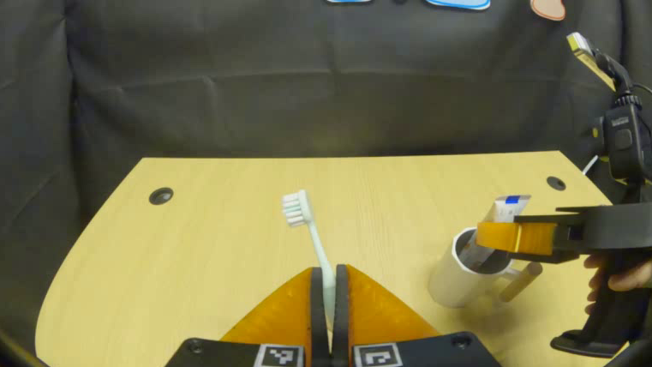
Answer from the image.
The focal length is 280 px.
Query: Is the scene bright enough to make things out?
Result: Yes, the table and the things on it are well lit and easy to see.
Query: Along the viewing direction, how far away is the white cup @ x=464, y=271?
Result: It's roughly 28.0 cm from the lens.
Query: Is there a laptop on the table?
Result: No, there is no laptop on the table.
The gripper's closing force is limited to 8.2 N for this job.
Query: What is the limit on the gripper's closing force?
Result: The closing force is limited to 8.2 N.
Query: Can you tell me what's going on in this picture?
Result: A gripper with orange fingers holds a white toothbrush over a light wooden table, while a second gripper at the right is by a tube standing in a white mug.
